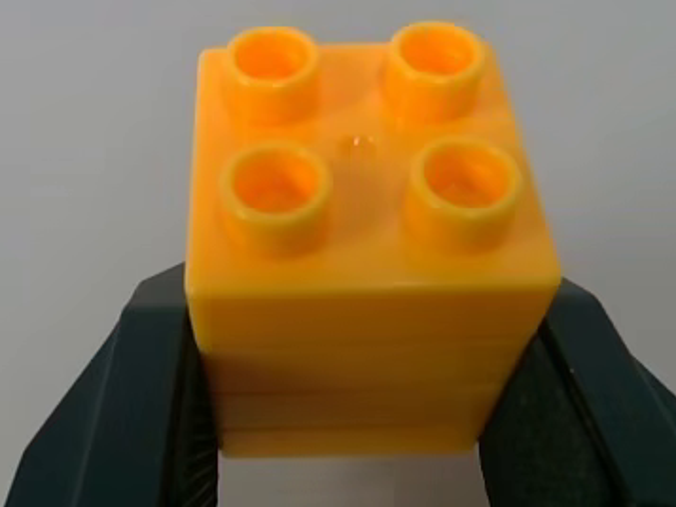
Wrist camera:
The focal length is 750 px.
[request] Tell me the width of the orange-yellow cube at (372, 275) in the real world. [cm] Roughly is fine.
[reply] Width-wise, the orange-yellow cube at (372, 275) comes in at 3 cm.
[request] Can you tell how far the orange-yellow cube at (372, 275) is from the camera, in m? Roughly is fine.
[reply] The orange-yellow cube at (372, 275) sits 0.07 m from the camera.
